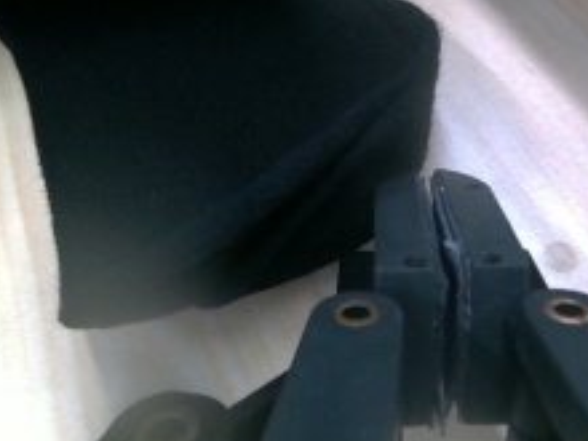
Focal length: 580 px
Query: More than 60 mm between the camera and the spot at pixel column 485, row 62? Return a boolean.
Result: true
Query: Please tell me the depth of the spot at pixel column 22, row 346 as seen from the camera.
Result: 123 mm.
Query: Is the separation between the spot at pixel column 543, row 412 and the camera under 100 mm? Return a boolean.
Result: true
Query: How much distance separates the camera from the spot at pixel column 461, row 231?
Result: Its depth is about 76 mm.
